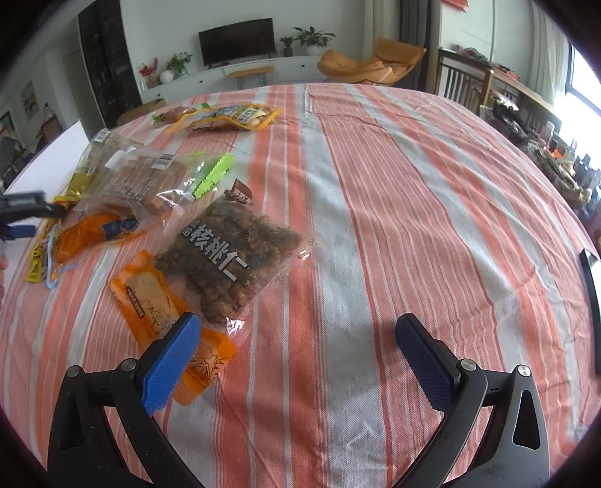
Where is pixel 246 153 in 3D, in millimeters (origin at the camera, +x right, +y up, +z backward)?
(-55, 101, -227)

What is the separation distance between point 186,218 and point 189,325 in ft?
0.351

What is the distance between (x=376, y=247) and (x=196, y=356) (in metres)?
0.123

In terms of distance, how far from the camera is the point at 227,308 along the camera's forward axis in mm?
109

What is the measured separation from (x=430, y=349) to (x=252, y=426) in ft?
0.275

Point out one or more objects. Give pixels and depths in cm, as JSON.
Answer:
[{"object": "packet", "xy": [229, 116], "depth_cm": 25.6}, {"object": "green clip", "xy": [212, 174], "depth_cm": 18.8}, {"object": "orange pouch", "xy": [157, 299], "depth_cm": 11.9}]

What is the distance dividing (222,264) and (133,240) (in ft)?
0.353

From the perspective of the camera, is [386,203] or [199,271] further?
[386,203]

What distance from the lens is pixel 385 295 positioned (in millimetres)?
122

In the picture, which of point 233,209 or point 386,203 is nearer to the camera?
point 233,209

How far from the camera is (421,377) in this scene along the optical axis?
73 millimetres

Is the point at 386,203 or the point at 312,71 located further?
the point at 312,71

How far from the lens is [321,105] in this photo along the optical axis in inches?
12.61

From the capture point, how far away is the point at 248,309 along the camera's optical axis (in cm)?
12.2

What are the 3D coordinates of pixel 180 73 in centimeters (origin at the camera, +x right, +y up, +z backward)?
(-142.1, 211.3, -192.1)

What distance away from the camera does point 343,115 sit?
28.6cm

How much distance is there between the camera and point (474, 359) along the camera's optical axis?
0.090 metres

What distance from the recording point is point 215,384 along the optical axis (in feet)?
0.313
